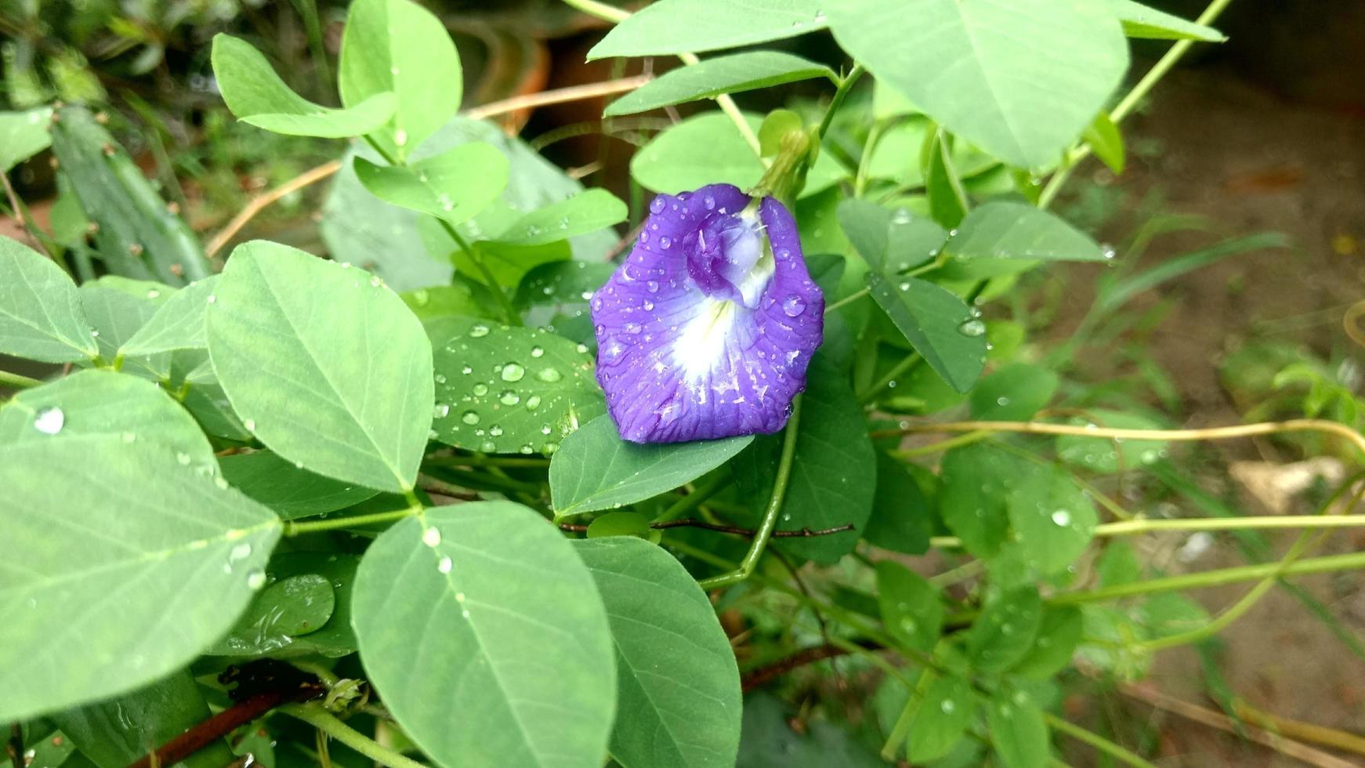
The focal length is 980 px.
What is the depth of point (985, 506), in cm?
23.5
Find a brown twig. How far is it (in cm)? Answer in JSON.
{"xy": [729, 530], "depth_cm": 18.2}
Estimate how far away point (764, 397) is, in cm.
16.2
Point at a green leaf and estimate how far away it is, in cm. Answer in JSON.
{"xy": [324, 366], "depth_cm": 14.1}
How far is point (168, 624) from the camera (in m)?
0.109
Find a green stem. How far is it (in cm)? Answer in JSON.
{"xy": [770, 509], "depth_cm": 18.2}
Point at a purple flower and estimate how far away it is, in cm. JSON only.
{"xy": [707, 320], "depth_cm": 17.6}
